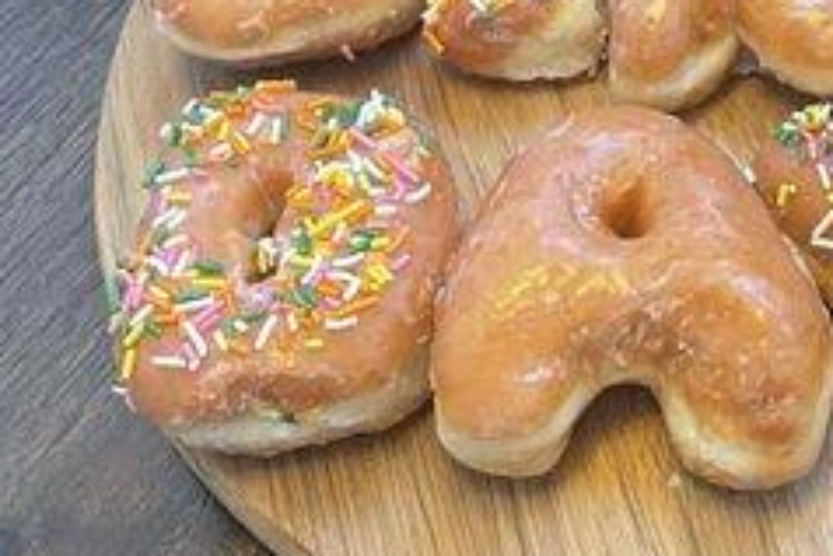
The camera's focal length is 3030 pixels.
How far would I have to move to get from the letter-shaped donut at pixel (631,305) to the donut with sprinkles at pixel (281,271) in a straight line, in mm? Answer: 103
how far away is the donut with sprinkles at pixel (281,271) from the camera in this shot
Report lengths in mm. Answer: 852
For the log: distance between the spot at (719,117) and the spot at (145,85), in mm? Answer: 183
